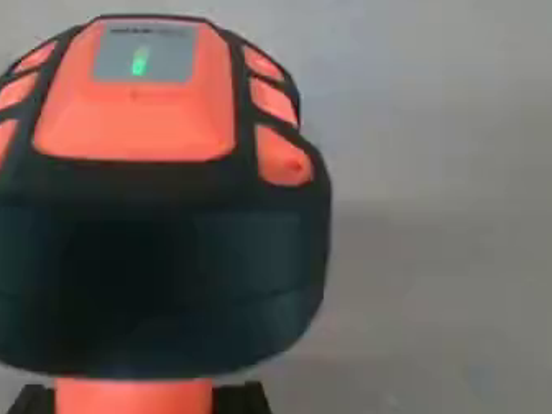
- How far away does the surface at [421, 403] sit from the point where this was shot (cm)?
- Looking through the camera, the surface at [421, 403] is about 23.1 centimeters away.
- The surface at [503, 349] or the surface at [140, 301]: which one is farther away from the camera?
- Of the surface at [503, 349] and the surface at [140, 301], the camera is farther from the surface at [503, 349].
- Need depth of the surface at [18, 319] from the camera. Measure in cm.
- Looking through the camera, the surface at [18, 319] is about 7.5 centimeters away.
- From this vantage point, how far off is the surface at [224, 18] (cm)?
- The picture puts the surface at [224, 18] at a depth of 21.0 centimeters.
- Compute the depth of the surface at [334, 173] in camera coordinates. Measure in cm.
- Measured from the camera, the surface at [334, 173] is 21.9 centimeters away.
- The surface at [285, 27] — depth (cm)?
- The surface at [285, 27] lies at roughly 21.3 centimeters from the camera.
